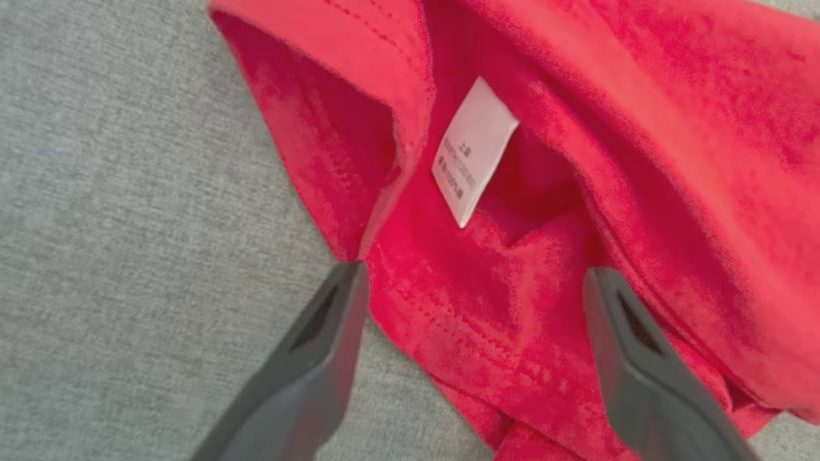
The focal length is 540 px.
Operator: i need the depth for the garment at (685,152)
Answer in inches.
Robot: ~4.6 inches
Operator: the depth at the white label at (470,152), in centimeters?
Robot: ~12.8 centimeters
